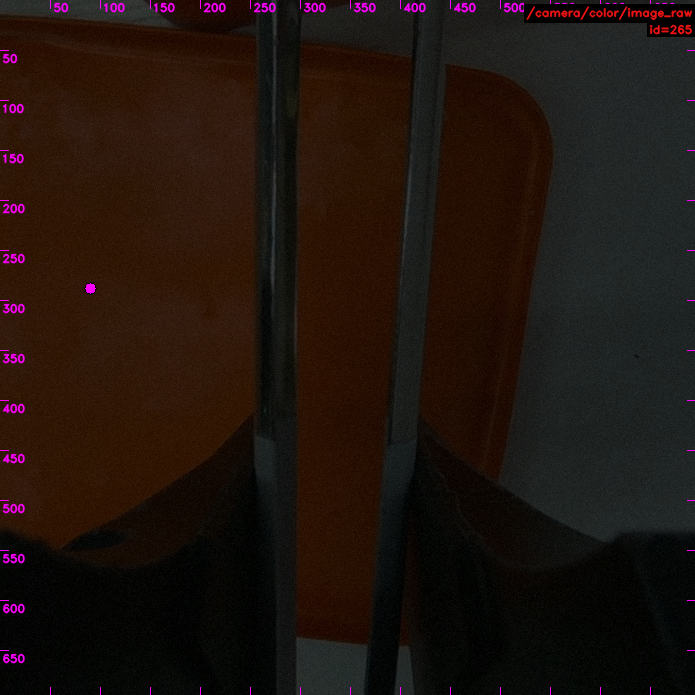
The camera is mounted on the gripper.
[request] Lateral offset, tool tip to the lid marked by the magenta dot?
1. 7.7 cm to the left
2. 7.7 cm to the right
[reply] 1
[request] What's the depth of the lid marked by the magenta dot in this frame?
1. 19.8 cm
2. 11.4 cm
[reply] 1
